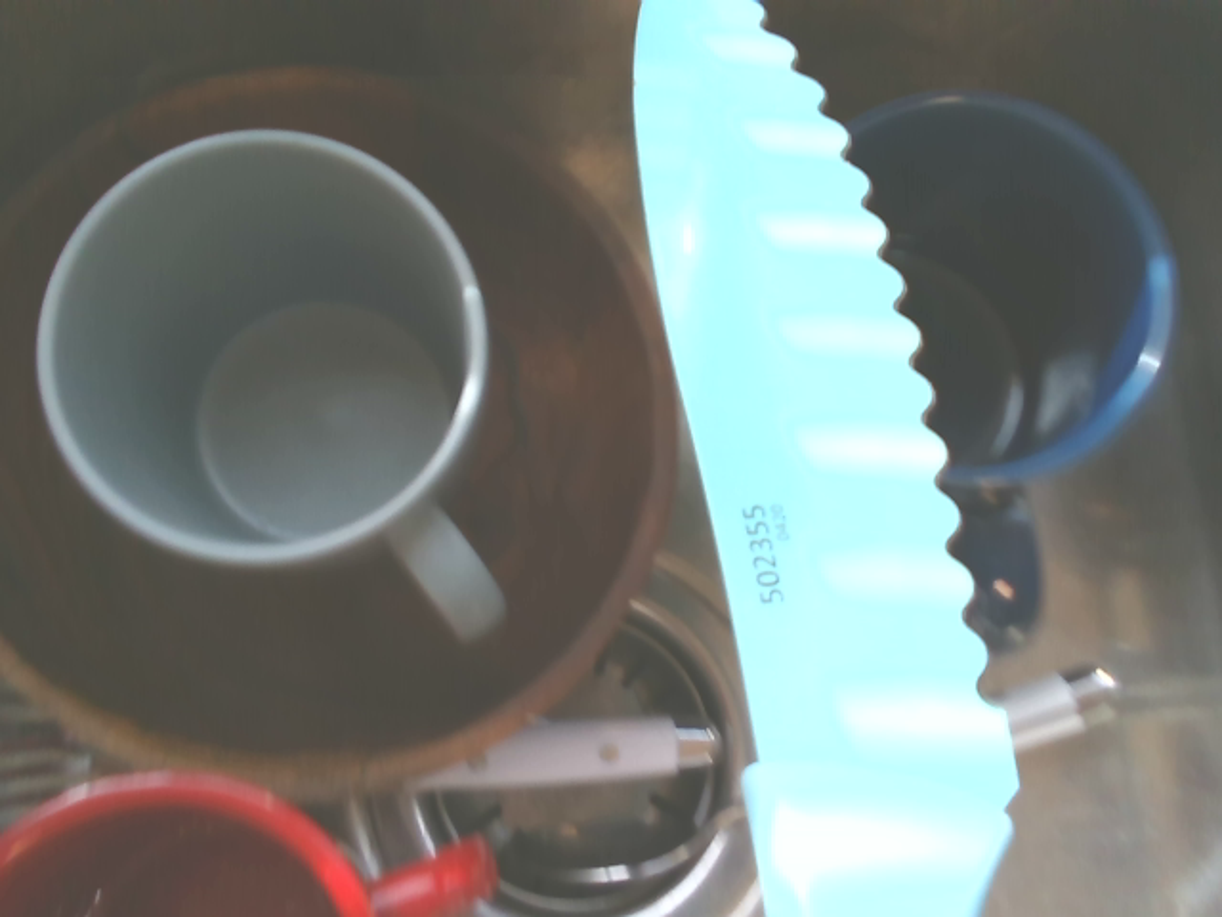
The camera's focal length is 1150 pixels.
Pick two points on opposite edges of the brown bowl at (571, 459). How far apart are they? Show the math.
Physical span ≈ 18.0 cm
Edge pixels: (337, 71), (337, 791)
Apparent span = 791 - 71 = 720 px
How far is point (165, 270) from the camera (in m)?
0.281
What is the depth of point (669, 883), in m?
0.317
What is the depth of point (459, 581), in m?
0.255
